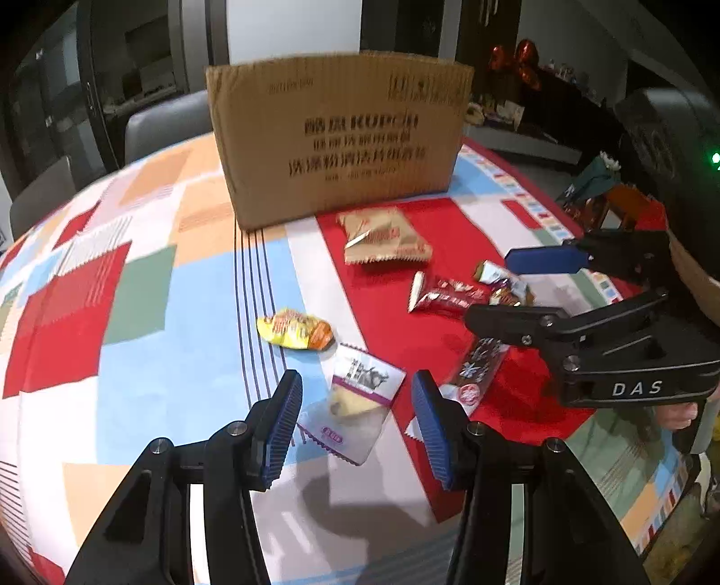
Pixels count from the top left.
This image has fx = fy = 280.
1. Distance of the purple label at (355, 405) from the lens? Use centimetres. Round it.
around 14 centimetres
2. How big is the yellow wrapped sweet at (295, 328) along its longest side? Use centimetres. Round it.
around 5 centimetres
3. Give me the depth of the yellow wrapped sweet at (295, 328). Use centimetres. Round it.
around 16 centimetres
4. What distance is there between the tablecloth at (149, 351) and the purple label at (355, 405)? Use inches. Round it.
around 6 inches
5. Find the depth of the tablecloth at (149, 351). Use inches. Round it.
around 6 inches
